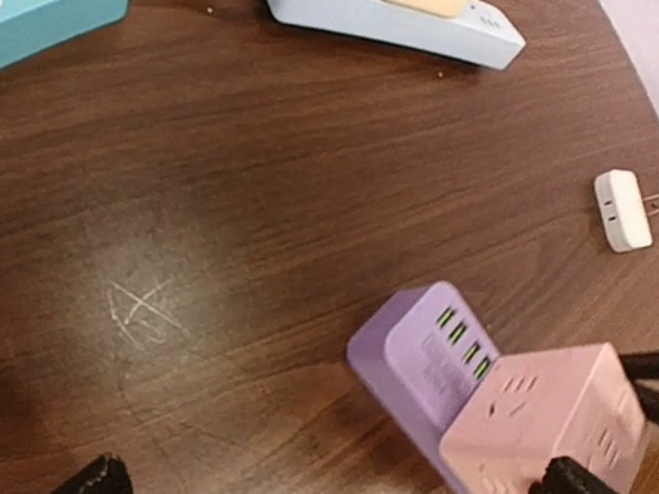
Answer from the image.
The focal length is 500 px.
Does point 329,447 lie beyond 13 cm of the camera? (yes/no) Yes
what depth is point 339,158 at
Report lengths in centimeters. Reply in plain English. Along the camera's viewing axis, point 339,158 is 24.6 cm out.
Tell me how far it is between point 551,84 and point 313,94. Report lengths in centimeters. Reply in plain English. Point 313,94 lies at a distance from point 551,84 of about 23.0 cm.
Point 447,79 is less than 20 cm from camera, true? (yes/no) No
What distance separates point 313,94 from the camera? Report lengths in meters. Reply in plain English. Relative to the camera, point 313,94 sits at a depth of 0.249 m.
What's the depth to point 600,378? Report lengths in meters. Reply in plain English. The range from the camera to point 600,378 is 0.166 m.
